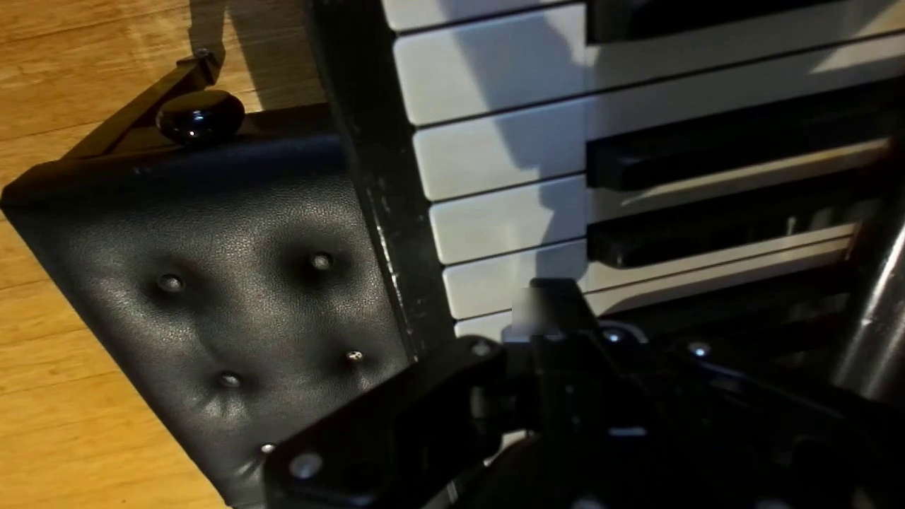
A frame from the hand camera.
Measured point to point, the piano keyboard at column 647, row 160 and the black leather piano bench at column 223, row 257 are 435 millimeters apart.
